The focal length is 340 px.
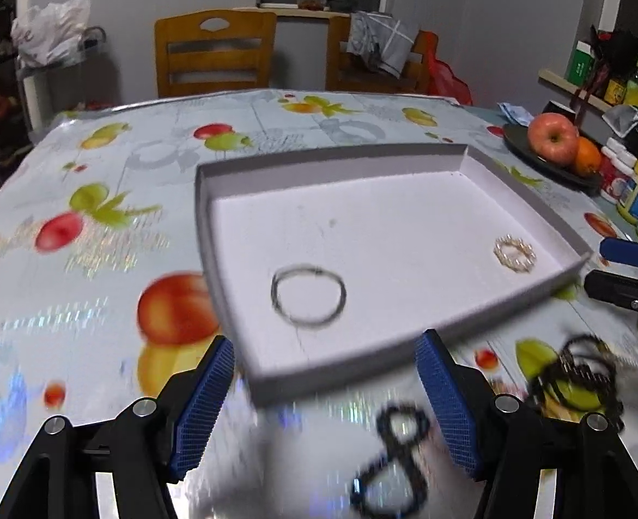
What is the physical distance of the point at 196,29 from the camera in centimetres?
87.3

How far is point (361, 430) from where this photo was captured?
14.9cm

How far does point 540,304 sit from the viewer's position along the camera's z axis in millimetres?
222

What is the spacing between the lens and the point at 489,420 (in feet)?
0.227

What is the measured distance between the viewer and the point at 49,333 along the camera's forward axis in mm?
161

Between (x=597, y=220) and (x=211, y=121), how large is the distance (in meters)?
0.557

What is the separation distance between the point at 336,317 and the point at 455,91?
120.1cm

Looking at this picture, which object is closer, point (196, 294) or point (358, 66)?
point (196, 294)

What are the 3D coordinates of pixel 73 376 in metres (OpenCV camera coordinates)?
(-0.141, 0.067, 0.145)

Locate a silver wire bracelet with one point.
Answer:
[308, 297]

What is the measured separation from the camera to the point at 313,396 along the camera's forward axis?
161 millimetres

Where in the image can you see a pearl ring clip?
(514, 253)

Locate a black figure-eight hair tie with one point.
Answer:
(395, 462)

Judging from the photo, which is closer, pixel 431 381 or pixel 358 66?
pixel 431 381

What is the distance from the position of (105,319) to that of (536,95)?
1295 millimetres

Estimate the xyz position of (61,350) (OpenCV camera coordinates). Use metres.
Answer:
(-0.158, 0.056, 0.155)

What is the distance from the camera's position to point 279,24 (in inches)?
40.23

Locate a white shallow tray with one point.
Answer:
(240, 331)

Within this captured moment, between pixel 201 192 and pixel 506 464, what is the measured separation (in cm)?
24.1

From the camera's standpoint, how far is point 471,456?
0.064m

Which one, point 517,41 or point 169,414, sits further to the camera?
point 517,41
